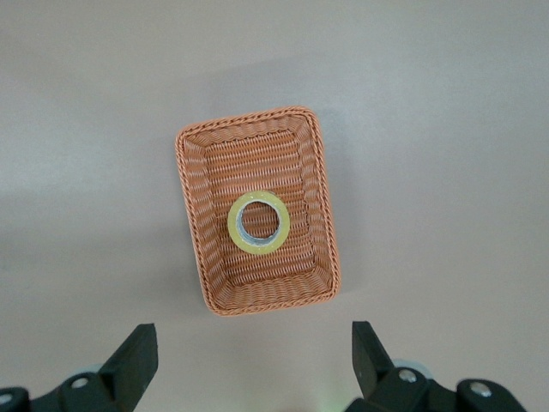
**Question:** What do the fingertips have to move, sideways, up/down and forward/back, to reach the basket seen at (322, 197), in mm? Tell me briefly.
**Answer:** That's 92 millimeters right, 29 millimeters up and 406 millimeters forward.

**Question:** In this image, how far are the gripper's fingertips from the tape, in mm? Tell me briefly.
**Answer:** 423 millimeters from the fingertips.

